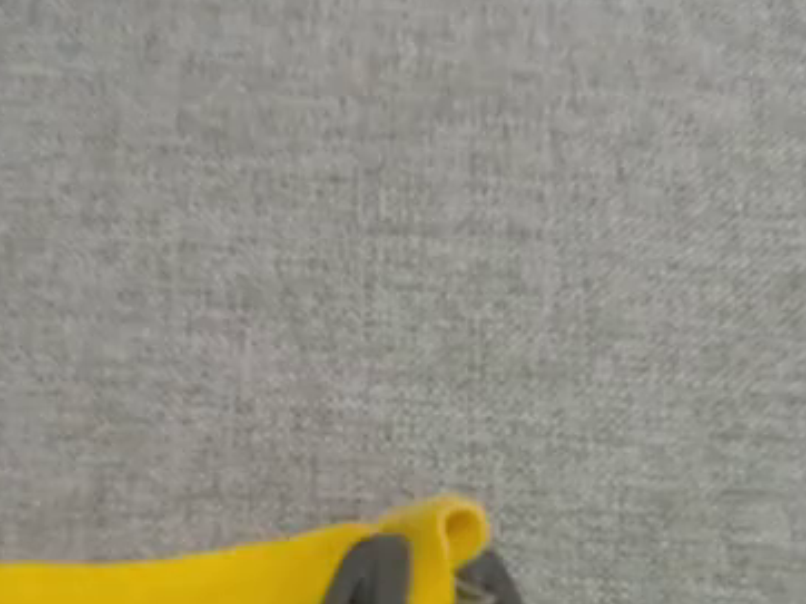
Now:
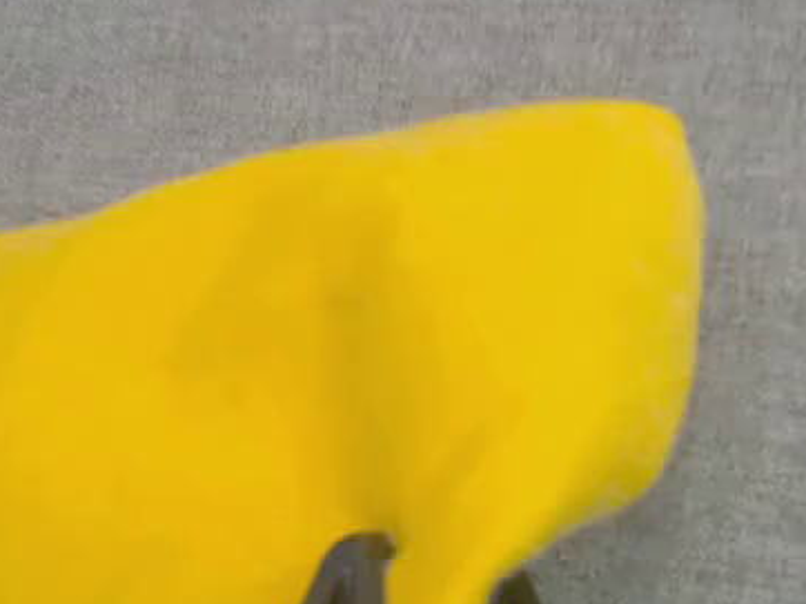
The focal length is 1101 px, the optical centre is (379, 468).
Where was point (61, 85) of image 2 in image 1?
out of view
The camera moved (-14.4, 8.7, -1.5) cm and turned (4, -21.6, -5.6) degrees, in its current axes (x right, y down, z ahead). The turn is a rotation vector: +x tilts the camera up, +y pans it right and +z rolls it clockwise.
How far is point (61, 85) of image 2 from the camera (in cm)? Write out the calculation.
Match in image 1: out of view, so can't triangulate
Depth by eye: about 18.9 cm
